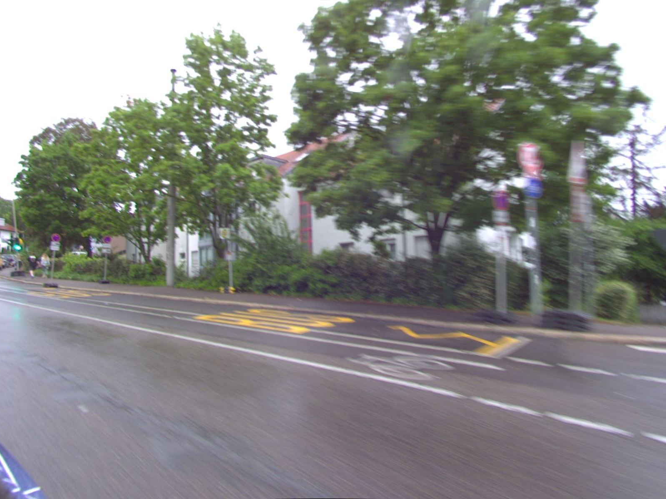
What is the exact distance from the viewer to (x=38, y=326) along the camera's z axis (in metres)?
9.11

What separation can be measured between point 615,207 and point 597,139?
2399cm

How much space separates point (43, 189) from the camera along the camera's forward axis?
34.3 m

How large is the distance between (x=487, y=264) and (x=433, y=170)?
9.93ft

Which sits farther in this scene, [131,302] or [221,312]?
[131,302]

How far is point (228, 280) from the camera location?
56.6ft

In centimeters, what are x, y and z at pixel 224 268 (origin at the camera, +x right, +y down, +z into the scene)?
(-469, 78, 1793)

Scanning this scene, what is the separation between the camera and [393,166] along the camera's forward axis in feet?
30.6

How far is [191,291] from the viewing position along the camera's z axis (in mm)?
17750

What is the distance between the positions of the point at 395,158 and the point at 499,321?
403cm

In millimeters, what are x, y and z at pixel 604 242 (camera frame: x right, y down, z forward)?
(7541, -180, 11625)

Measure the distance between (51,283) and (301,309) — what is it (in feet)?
69.0

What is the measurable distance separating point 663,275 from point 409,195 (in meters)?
24.9

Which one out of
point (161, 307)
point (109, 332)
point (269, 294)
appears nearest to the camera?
point (161, 307)

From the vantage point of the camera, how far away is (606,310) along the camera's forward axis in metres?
14.3

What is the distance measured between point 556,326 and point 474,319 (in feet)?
4.89

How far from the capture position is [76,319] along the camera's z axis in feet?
33.0

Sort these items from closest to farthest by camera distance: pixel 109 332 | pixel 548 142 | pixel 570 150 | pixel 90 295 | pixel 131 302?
1. pixel 548 142
2. pixel 570 150
3. pixel 131 302
4. pixel 90 295
5. pixel 109 332

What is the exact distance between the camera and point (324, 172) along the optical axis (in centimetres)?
1027

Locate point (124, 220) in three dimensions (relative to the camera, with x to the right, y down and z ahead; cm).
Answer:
(-1320, -178, 2617)

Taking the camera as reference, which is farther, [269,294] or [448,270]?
[269,294]

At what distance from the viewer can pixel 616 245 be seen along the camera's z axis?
11680 millimetres

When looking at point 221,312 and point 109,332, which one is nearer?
point 221,312
